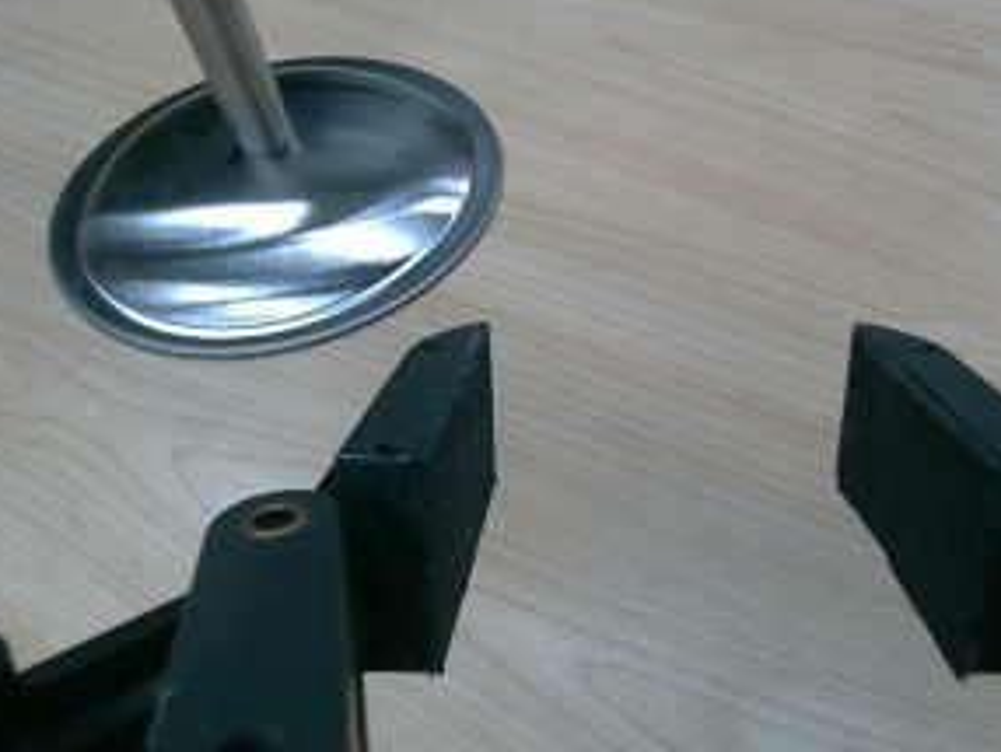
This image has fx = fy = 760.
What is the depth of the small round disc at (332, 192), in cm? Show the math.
Real size ≈ 14.4 cm
Endpoints: (53, 269), (499, 147)
Apparent size = sqrt((499 - 53)^2 + (269 - 147)^2) = 462 px
Distance from the camera = focal length * real size / apparent size = 760 * 14.4 / 462 = 23.7 cm
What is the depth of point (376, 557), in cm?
7.3
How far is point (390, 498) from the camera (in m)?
0.071
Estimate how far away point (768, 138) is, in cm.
27.3
